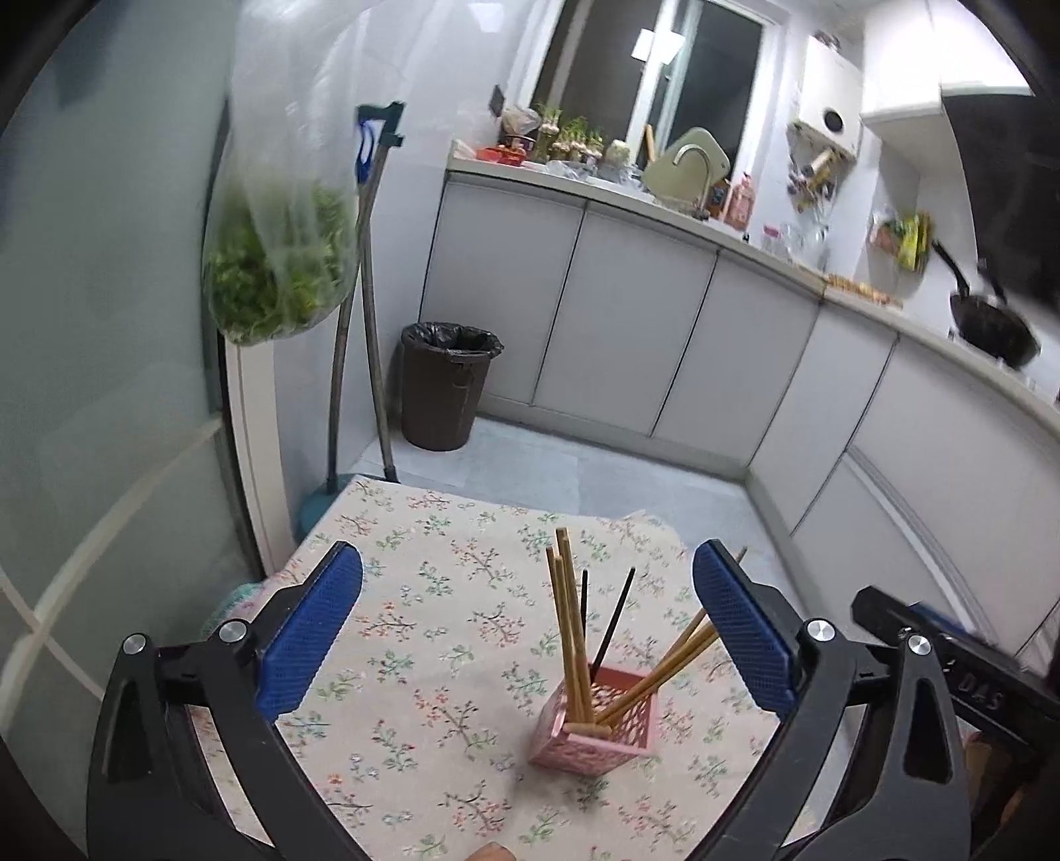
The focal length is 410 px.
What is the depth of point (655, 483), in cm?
125.9
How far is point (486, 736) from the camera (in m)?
0.29
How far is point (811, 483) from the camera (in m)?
0.96
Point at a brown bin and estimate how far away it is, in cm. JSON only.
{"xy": [447, 357], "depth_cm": 96.7}
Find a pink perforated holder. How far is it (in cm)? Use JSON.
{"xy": [554, 748], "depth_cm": 24.9}
